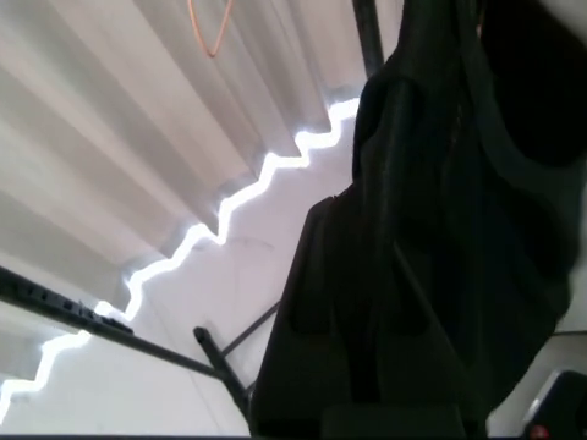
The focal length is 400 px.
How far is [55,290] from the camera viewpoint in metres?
1.190

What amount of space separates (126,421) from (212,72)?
1.023 m

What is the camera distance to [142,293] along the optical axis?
1353 millimetres

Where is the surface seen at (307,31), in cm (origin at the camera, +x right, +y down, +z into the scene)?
(4.1, -56.9, 118.8)

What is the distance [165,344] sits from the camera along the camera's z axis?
1240 millimetres

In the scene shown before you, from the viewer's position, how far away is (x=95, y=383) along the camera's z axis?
1224mm

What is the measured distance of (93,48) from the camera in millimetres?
914

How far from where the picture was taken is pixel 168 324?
4.179 ft

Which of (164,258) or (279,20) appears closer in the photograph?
(279,20)

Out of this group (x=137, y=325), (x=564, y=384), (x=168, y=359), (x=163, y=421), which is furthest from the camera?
(x=137, y=325)

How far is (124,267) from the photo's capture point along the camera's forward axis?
133.1 centimetres

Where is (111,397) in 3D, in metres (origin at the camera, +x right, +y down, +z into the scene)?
(-0.544, 0.533, 1.189)

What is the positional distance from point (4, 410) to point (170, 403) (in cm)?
58.1

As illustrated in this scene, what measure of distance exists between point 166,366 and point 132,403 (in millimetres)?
138

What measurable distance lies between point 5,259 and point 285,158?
2.933 ft

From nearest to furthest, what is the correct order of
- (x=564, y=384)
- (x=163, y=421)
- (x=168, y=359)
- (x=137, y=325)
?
(x=564, y=384) → (x=168, y=359) → (x=163, y=421) → (x=137, y=325)

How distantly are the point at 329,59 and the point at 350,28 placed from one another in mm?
114

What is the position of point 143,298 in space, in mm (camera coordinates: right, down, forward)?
(-505, 266, 1344)

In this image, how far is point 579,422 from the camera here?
0.709 metres

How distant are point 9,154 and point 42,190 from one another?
0.126 metres

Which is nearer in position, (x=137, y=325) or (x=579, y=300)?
(x=579, y=300)

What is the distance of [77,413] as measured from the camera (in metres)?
1.189

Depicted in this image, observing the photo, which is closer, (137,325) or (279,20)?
(279,20)
